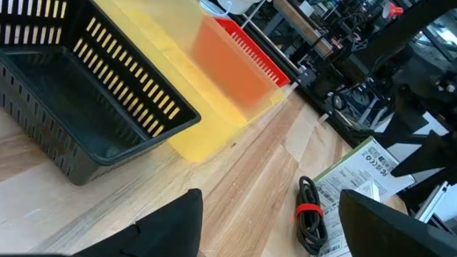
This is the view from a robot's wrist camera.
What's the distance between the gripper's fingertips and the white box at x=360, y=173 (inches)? 12.1
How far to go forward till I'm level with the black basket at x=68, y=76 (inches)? 6.7
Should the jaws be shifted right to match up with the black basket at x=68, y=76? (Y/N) N.
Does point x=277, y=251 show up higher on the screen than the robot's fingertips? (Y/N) N.
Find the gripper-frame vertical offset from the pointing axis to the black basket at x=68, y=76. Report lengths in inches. up: 1.3
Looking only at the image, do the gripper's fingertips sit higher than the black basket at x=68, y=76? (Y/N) N.
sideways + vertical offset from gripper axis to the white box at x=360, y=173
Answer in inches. right: 5.5 and down: 3.9
